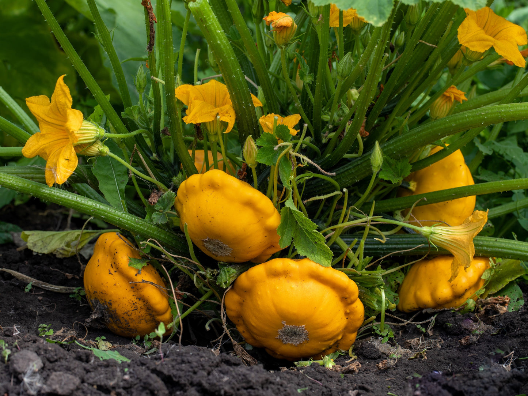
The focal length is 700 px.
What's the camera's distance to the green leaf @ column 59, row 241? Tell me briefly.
Estimated at 79.5 centimeters.
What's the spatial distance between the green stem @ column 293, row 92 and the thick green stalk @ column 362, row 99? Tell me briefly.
About 6.8 centimeters apart.
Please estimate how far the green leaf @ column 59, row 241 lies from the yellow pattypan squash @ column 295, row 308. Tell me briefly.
Roughly 30.9 centimeters in a straight line.
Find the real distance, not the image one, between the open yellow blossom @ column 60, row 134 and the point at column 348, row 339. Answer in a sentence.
I'd say 33.7 centimeters.
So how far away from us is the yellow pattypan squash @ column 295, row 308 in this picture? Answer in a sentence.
The yellow pattypan squash @ column 295, row 308 sits about 64.0 centimeters away.
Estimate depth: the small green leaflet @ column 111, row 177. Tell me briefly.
71.6 centimeters, roughly.
